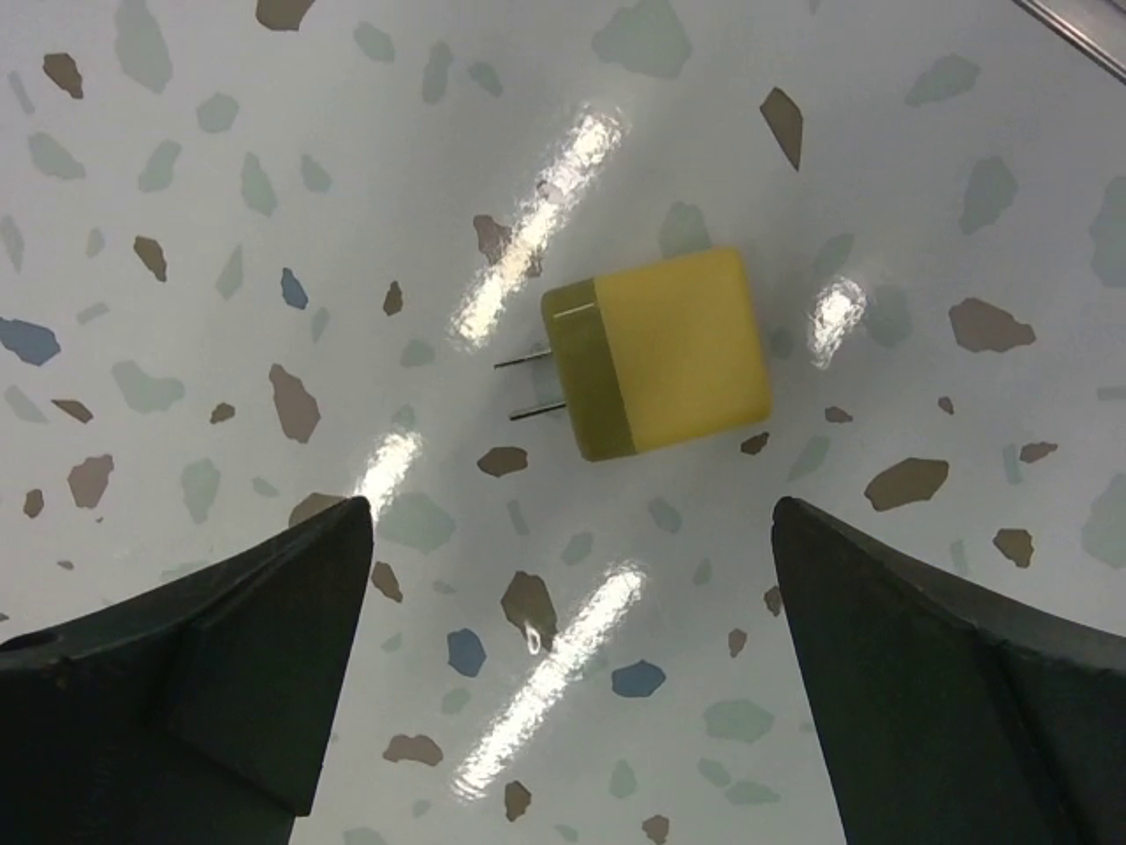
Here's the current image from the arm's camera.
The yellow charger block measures 1.7in across.
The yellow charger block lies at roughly 5.9in from the camera.
